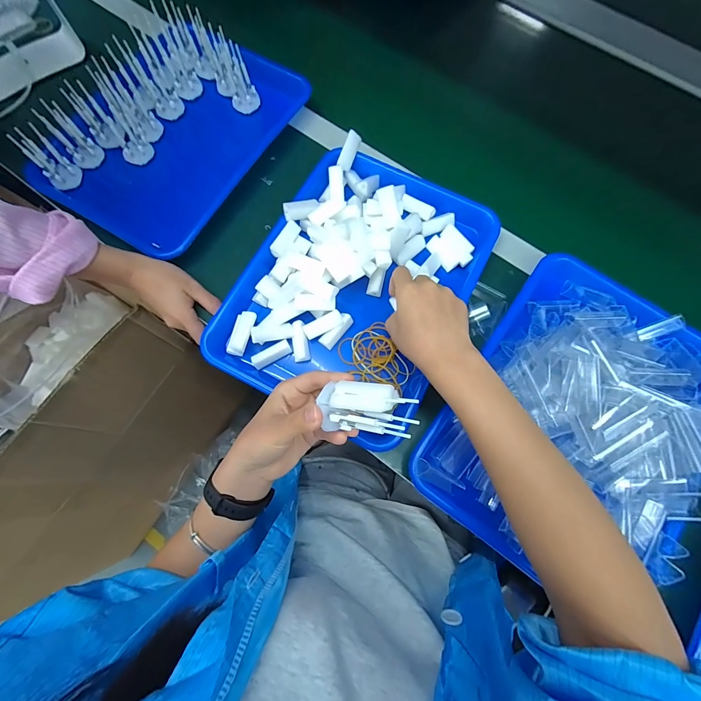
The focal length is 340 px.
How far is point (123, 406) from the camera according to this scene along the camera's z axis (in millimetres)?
555

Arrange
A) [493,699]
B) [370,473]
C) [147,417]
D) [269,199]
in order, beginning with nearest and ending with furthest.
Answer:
[493,699] → [269,199] → [370,473] → [147,417]

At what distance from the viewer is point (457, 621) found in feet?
1.049

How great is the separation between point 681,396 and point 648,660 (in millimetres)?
305

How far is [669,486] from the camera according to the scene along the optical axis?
32.8 cm

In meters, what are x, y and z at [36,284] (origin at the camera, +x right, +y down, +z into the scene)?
(-0.292, -0.061, 0.315)

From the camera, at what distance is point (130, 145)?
44.9 cm

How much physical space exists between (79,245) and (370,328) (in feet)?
1.015

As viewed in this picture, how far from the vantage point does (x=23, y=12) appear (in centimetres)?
45.1

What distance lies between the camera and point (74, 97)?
42.1cm

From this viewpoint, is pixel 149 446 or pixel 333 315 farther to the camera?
pixel 149 446

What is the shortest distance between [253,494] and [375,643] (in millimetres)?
153

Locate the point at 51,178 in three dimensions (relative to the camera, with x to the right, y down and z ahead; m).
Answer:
(-0.384, -0.221, 0.434)

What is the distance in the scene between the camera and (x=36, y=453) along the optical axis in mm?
455

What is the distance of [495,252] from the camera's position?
0.452 meters

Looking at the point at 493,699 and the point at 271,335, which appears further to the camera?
the point at 271,335

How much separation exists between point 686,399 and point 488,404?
271 millimetres

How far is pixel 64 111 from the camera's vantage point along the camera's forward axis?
1.378 feet

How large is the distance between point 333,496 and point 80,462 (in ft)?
1.343

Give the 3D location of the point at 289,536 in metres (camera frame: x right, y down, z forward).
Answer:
(-0.061, 0.184, 0.336)

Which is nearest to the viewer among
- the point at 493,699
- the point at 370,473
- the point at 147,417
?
the point at 493,699

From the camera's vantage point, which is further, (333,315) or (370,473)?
(370,473)

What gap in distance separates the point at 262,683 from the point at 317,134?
599 mm
